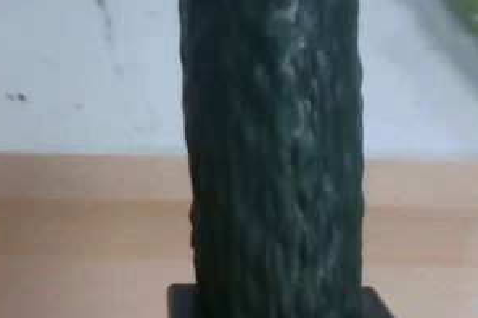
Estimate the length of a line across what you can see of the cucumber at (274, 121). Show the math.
True size: about 2.8 cm
Edge pixels: (185, 124), (362, 120)
Size in pixels = sqrt((362 - 185)^2 + (124 - 120)^2) = 177 px
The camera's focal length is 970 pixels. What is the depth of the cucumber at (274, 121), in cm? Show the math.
Distance from the camera = focal length * true size / size in pixels = 970 * 2.8 / 177 = 15.3 cm
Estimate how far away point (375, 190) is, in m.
0.391
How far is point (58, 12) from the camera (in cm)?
43.2
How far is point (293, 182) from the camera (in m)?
0.146
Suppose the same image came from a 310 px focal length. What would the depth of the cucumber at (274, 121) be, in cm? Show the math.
Distance from the camera = focal length * true size / size in pixels = 310 * 2.8 / 177 = 4.9 cm
